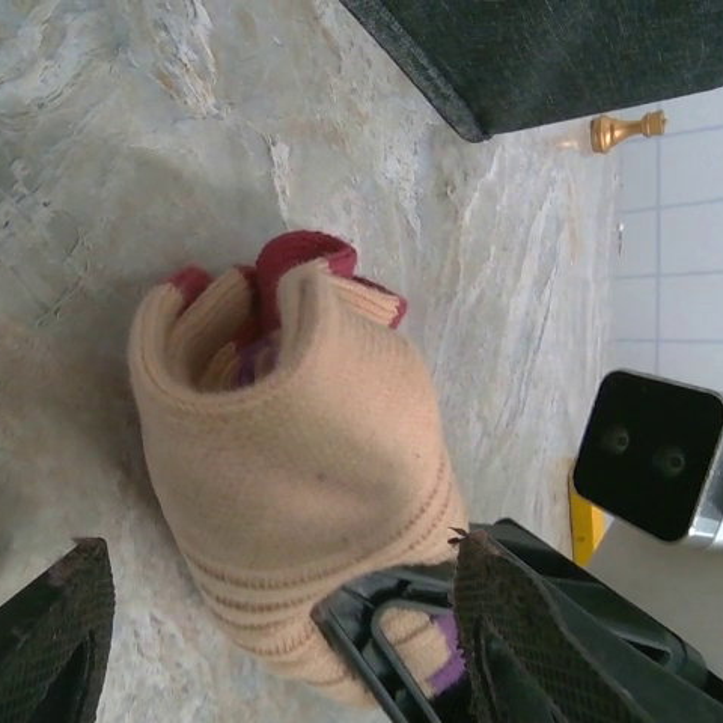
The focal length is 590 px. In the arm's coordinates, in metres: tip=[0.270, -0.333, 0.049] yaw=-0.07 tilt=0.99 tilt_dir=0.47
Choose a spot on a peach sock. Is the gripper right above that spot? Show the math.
Peach sock: pixel (295, 437)
Where the gripper would land: (204, 545)
Gap right in the picture ≈ 0.002 m
Gap up in the picture ≈ 0.021 m
Picture right, in the arm's axes = (cos(yaw), sin(yaw)) = (cos(-0.07), sin(-0.07)) = (0.998, -0.070)
Picture up, in the arm's axes = (-sin(yaw), cos(yaw)) = (0.070, 0.998)
Move = gap right * picture right + gap up * picture up = 0.002 * (0.998, -0.070) + 0.021 * (0.070, 0.998) = (0.003, 0.021) m
New position = tip + move = (0.270, -0.333) + (0.003, 0.021) = (0.273, -0.312) m
Distance to move = sqrt(0.003^2 + 0.021^2) = 0.021 m
Lined up (within 0.02 m)? 0.021 >= 0.02, so no
